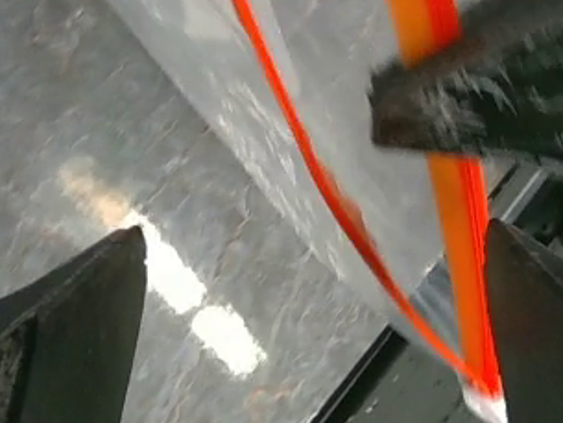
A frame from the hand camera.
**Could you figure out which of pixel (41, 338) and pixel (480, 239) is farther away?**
pixel (480, 239)

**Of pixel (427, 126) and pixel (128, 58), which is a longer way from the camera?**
pixel (128, 58)

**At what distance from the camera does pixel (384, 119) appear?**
13.4 centimetres

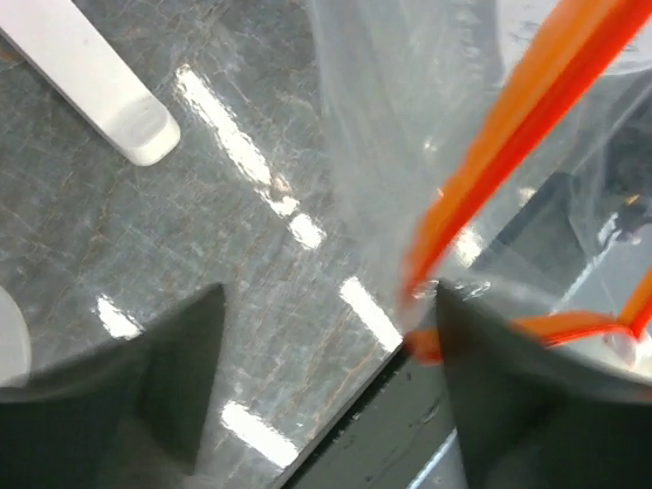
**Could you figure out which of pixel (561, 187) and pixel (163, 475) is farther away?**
pixel (561, 187)

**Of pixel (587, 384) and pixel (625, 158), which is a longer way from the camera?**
pixel (625, 158)

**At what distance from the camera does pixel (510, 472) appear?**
7.8 centimetres

